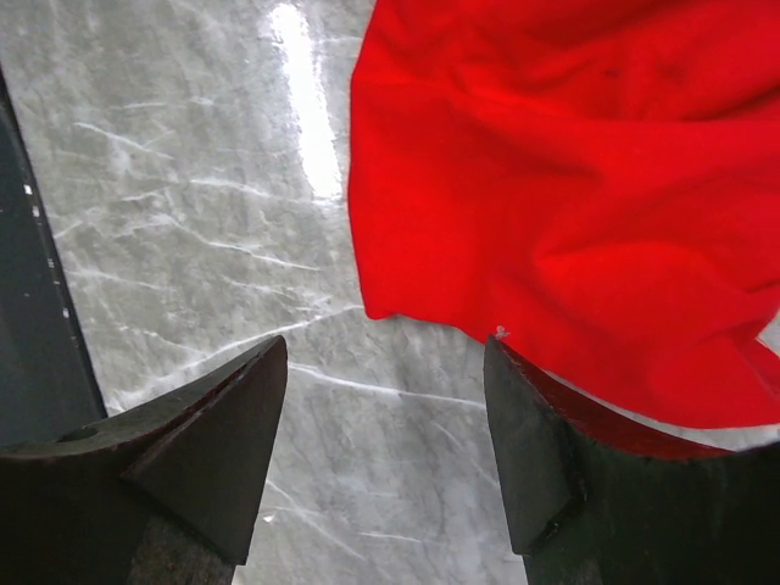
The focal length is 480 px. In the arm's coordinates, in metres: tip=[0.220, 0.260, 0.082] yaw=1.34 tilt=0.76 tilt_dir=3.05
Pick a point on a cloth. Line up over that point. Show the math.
Cloth: pixel (564, 173)
Spot straight below the gripper: (406, 315)
Error right in the picture ≈ 0.056 m
Error up in the picture ≈ 0.054 m
Picture right, in the arm's axes = (cos(yaw), sin(yaw)) = (cos(1.34), sin(1.34)) = (0.229, 0.973)
Picture up, in the arm's axes = (-sin(yaw), cos(yaw)) = (-0.973, 0.229)
Move = error right · picture right + error up · picture up = 0.056 · (0.229, 0.973) + 0.054 · (-0.973, 0.229) = (-0.040, 0.067) m
Target = tip + move = (0.220, 0.260) + (-0.040, 0.067) = (0.180, 0.327) m
Length of the move = √((-0.040)² + 0.067²) = 0.078 m
Lined up already (within 0.02 m)? 0.078 ≥ 0.02, so no
